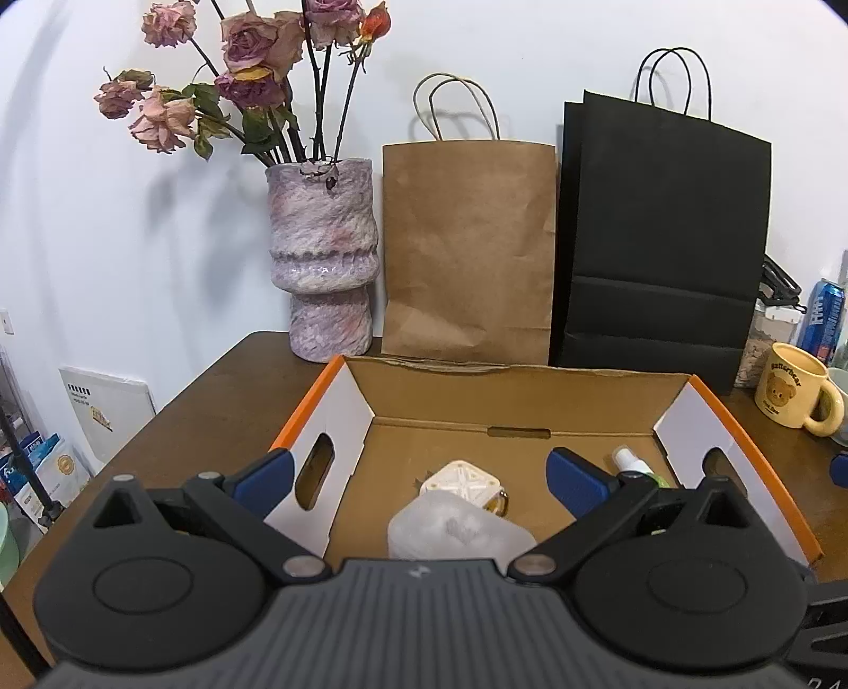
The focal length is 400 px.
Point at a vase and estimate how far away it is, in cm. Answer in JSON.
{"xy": [325, 259], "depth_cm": 41.8}
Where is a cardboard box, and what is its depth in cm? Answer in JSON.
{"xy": [396, 420], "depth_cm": 36.8}
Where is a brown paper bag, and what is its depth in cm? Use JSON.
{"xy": [469, 238], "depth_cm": 44.0}
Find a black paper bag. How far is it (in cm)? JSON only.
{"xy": [663, 194], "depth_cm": 34.0}
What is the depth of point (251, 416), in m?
0.381
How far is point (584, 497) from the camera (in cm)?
10.8
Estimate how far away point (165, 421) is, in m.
0.360
